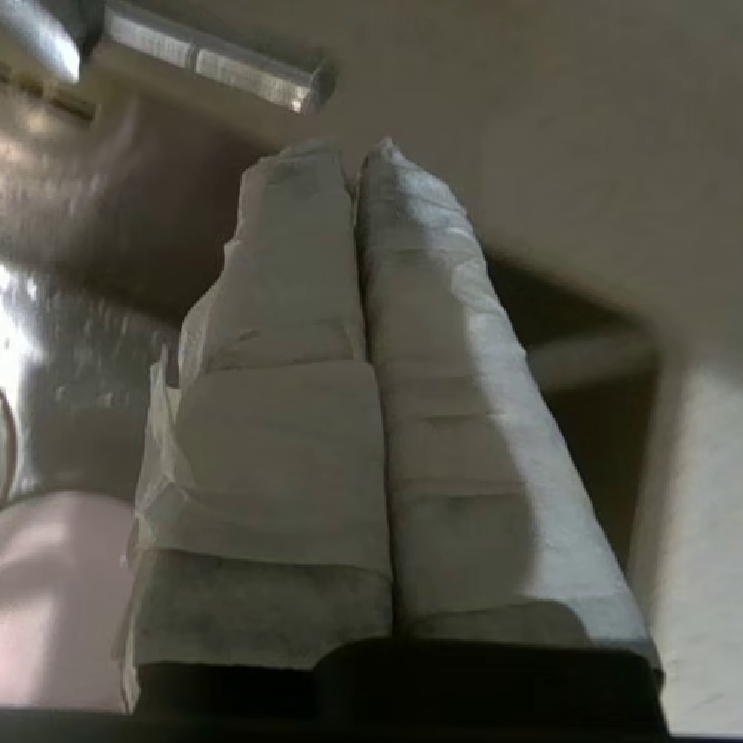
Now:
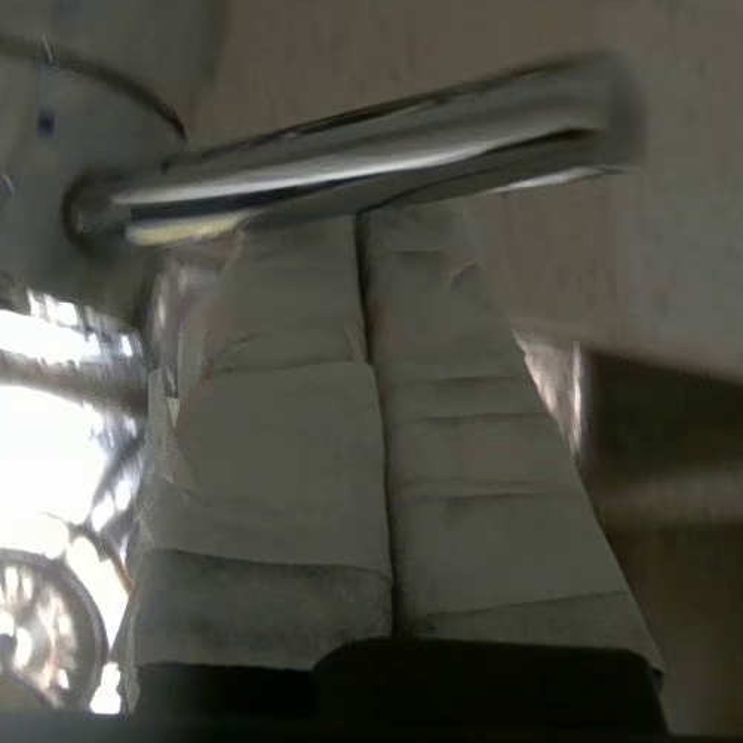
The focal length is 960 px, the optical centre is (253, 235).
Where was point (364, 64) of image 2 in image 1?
out of view
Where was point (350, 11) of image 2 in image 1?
out of view
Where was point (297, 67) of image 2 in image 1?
out of view
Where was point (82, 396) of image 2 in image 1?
out of view
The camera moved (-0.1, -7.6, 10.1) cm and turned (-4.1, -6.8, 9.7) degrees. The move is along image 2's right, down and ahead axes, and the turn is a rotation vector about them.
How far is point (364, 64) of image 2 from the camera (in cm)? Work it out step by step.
In image 1: out of view, so can't triangulate
Depth by eye ≈ 22.6 cm
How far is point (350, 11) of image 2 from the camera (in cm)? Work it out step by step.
In image 1: out of view, so can't triangulate
Depth by eye ≈ 22.8 cm
